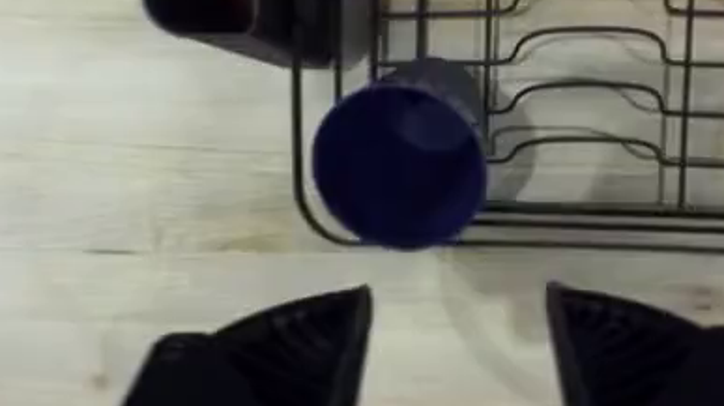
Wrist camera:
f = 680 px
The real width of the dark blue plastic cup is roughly 0.078 meters.
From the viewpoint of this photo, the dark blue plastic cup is 0.376 meters away.
